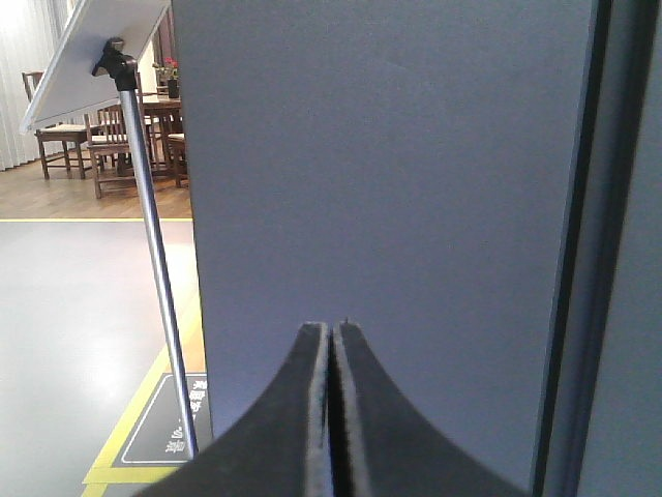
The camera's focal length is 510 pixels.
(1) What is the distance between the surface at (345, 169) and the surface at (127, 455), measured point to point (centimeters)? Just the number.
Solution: 130.8
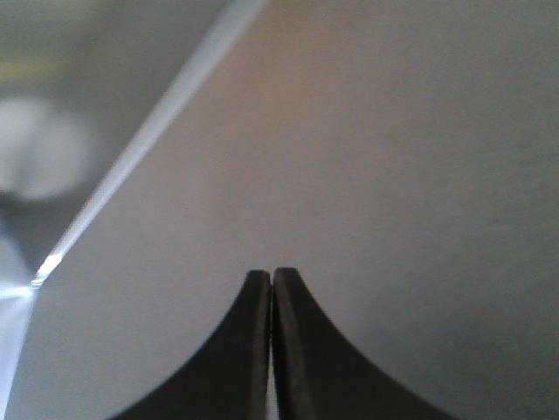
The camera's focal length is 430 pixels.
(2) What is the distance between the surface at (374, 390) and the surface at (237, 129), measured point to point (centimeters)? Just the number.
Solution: 38.5
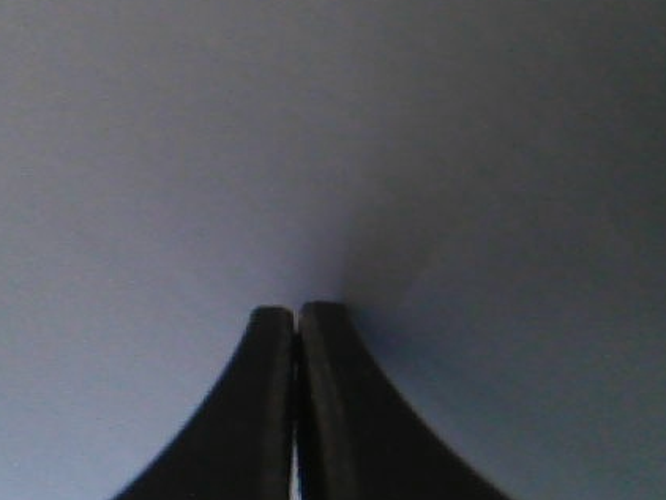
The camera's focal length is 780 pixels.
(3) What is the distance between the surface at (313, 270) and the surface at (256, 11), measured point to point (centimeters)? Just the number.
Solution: 4.0
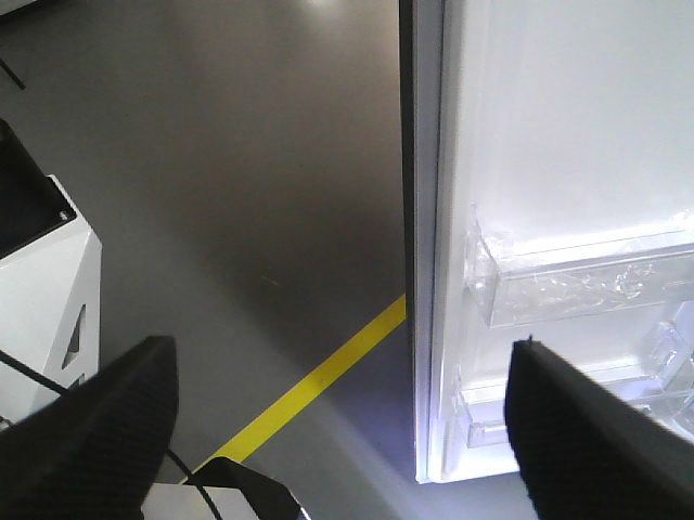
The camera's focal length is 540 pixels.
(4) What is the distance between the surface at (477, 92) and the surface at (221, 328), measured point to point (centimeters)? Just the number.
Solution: 114.9
